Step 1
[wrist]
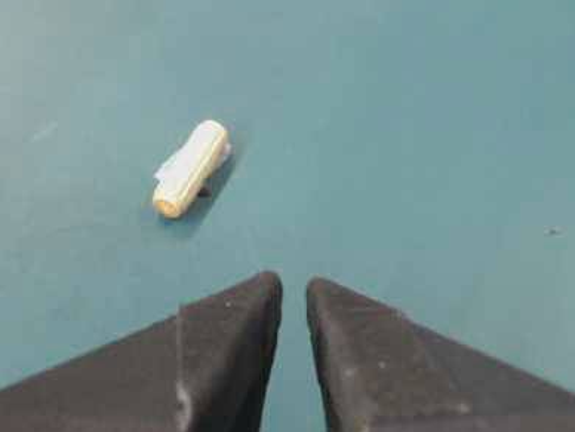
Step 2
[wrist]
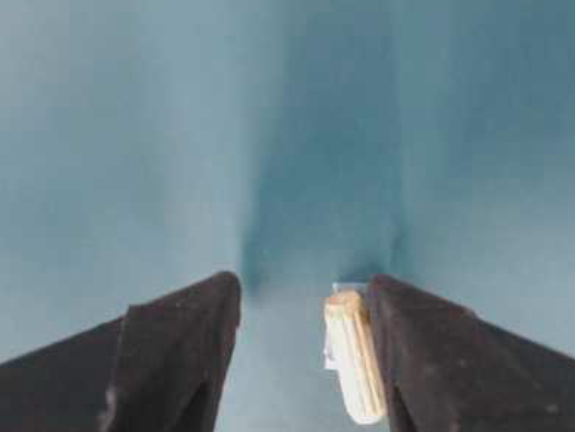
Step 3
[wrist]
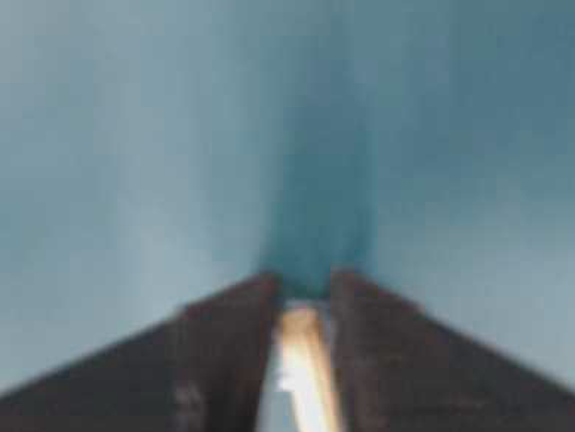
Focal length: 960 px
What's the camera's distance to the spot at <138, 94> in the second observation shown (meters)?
Approx. 0.175 metres.
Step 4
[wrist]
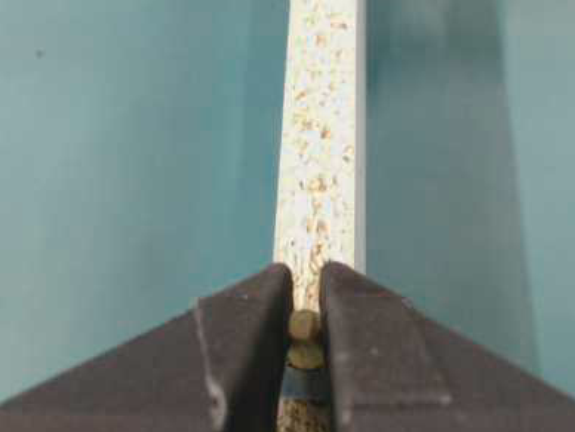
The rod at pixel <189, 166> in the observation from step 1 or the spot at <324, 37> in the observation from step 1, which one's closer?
The rod at pixel <189, 166> in the observation from step 1.
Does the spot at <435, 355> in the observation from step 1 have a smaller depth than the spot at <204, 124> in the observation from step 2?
Yes.
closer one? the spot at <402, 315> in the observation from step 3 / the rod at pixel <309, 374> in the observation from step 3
The spot at <402, 315> in the observation from step 3.
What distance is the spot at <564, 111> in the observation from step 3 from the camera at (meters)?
Approx. 0.165 metres.
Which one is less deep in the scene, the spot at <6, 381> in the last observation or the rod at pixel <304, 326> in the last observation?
The rod at pixel <304, 326> in the last observation.
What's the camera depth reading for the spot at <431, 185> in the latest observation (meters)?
Approx. 0.222 metres.
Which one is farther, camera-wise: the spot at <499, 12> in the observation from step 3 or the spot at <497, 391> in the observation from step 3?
The spot at <499, 12> in the observation from step 3.
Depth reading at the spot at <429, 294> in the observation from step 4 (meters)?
Approx. 0.209 metres.
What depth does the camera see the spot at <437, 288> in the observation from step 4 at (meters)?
Approx. 0.209 metres.
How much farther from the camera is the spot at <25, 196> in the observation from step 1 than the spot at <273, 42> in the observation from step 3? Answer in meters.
0.064 metres.
